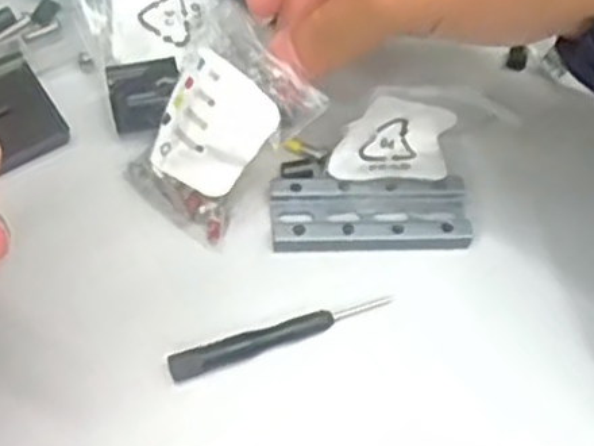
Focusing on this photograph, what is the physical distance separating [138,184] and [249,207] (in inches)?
1.48

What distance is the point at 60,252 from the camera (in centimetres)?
29.2

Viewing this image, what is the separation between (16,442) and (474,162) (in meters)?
0.176

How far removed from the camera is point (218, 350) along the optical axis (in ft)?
0.909

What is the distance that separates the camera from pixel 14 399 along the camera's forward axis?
0.879ft

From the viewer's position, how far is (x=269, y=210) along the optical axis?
0.306 m

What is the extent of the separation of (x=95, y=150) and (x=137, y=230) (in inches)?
1.33

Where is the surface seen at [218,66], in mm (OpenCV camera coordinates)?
(-24, -48, 287)

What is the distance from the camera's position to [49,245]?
292mm

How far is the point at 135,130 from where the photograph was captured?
0.318 meters

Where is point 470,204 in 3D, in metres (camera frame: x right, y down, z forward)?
(0.058, -0.006, 0.315)

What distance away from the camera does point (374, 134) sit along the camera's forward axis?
314 mm

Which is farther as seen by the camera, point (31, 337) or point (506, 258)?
point (506, 258)

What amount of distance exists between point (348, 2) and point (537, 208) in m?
0.109

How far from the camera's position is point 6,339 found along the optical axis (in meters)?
0.275

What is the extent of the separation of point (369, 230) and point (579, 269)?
6.9cm

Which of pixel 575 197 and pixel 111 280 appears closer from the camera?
pixel 111 280

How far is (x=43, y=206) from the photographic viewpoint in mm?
299

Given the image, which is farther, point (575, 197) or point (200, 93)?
point (575, 197)

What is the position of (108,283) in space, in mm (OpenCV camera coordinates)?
(-59, 19, 290)

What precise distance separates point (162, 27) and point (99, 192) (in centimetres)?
6.9
